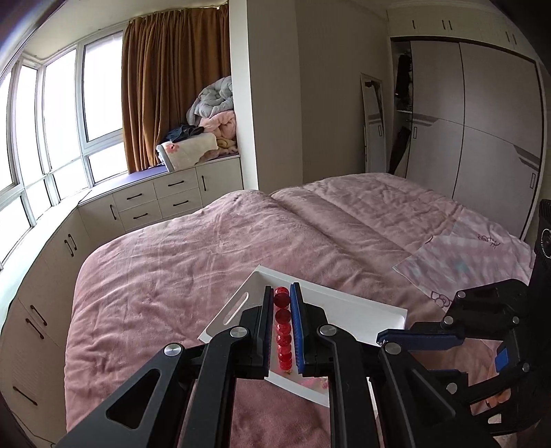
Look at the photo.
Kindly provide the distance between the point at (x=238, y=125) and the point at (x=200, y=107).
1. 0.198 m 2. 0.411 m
2

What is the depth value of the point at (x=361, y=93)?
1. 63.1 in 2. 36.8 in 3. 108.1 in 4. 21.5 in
1

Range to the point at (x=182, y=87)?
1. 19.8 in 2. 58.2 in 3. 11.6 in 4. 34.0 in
2

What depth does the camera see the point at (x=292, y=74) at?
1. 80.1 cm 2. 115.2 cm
2

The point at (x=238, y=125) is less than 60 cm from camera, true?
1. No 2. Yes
1

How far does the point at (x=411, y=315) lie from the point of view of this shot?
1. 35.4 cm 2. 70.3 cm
1

